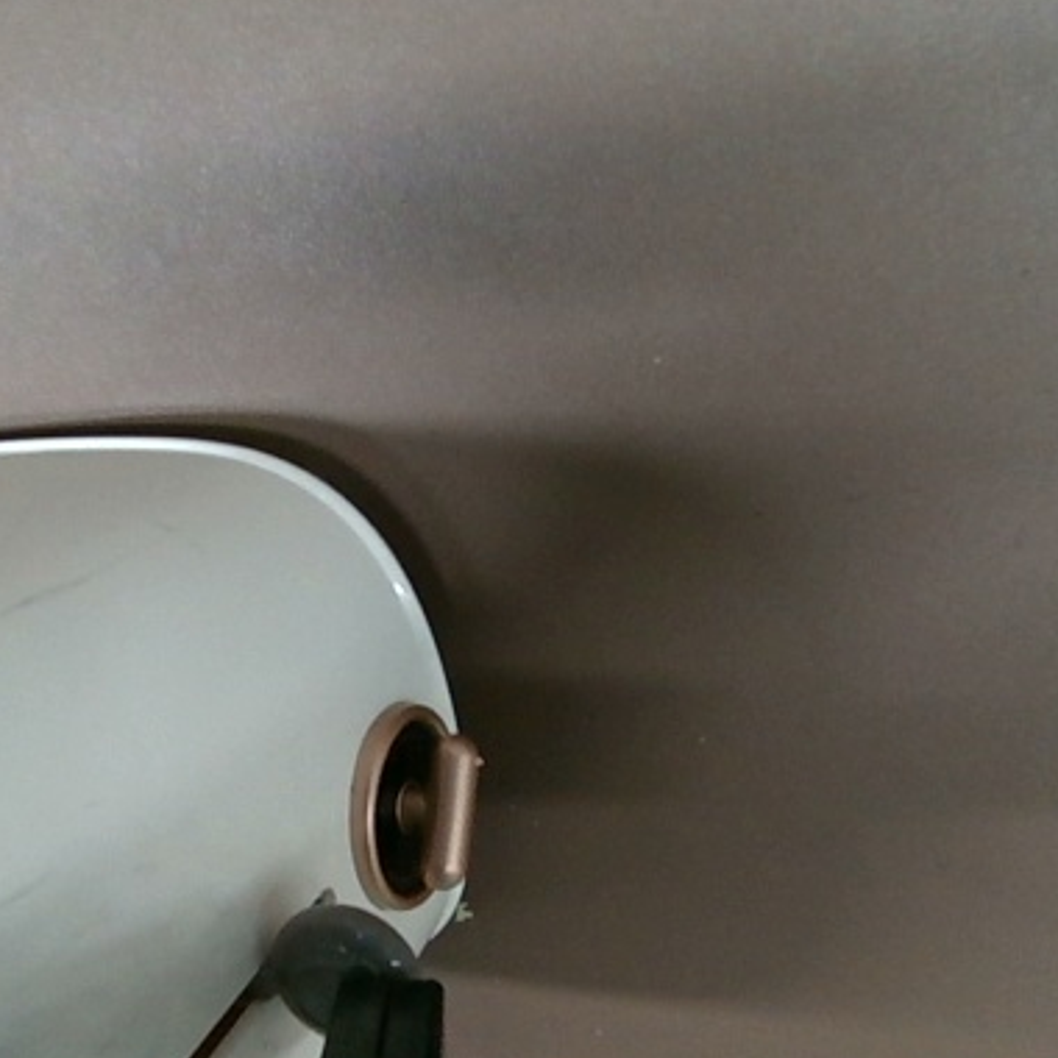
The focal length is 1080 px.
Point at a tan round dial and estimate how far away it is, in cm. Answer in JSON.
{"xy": [410, 808], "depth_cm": 20.6}
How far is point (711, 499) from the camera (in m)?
0.21
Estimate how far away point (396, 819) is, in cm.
20.4
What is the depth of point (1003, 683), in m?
0.20
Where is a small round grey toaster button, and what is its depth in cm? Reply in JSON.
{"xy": [327, 950], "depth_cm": 16.0}
